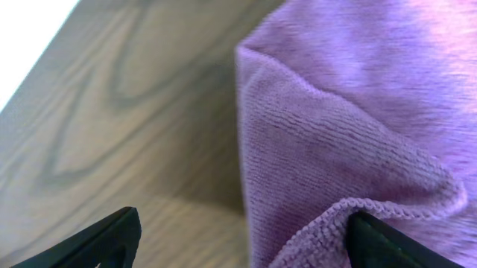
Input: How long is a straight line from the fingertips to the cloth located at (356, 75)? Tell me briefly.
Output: The gap is 8.4 centimetres.
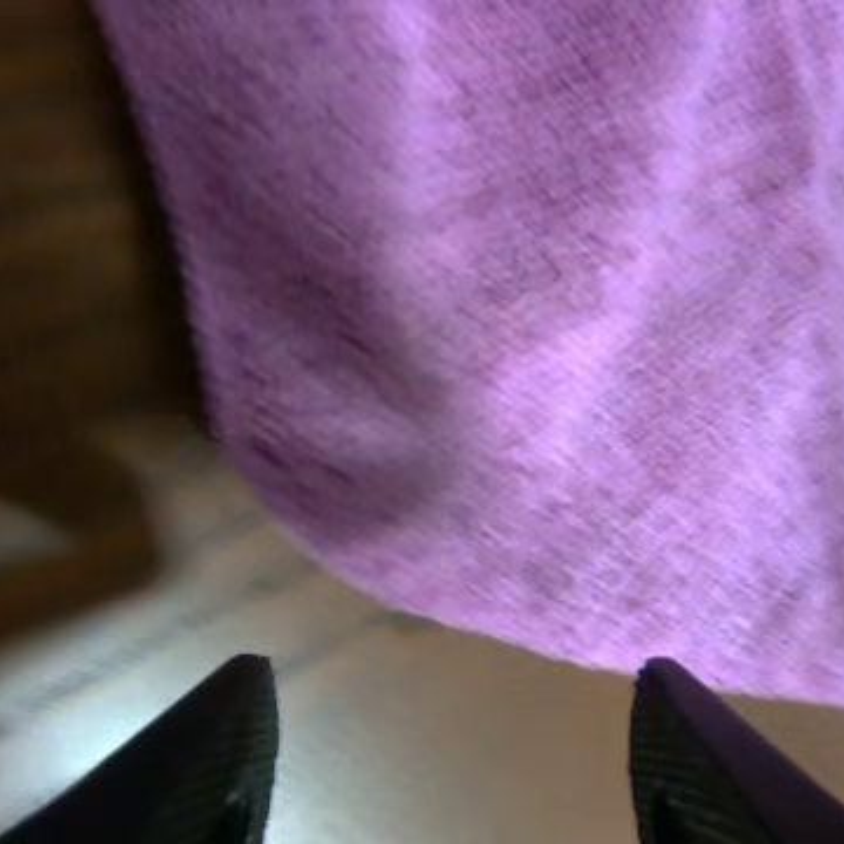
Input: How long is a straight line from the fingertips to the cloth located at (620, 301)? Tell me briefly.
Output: The gap is 8.2 centimetres.
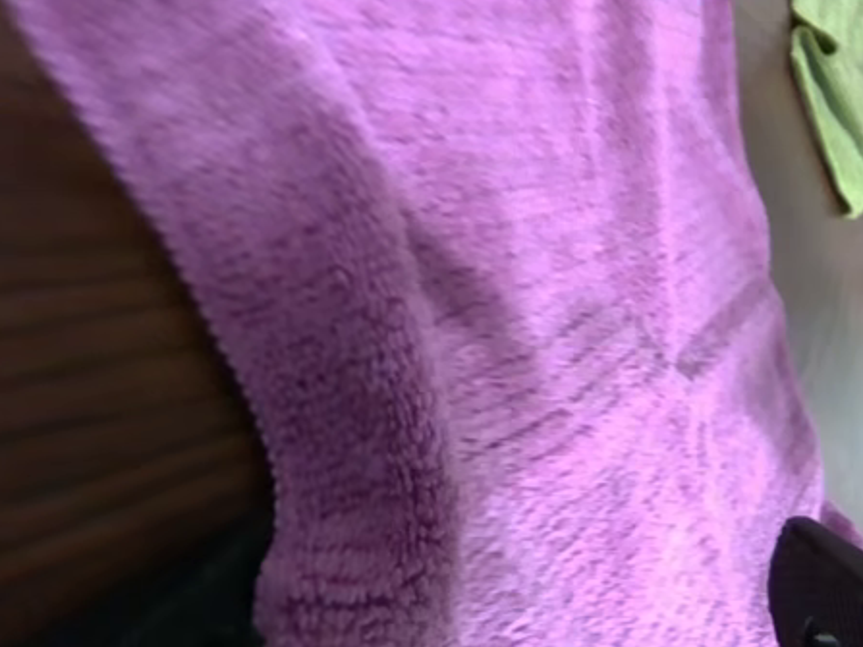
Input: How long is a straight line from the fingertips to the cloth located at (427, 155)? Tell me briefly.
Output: The gap is 8.6 centimetres.
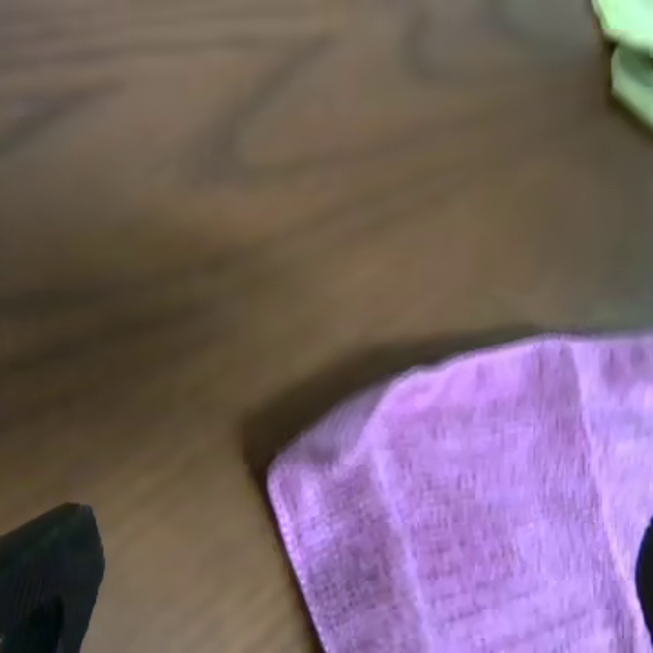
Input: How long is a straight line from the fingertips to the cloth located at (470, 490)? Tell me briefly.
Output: The gap is 14.1 centimetres.
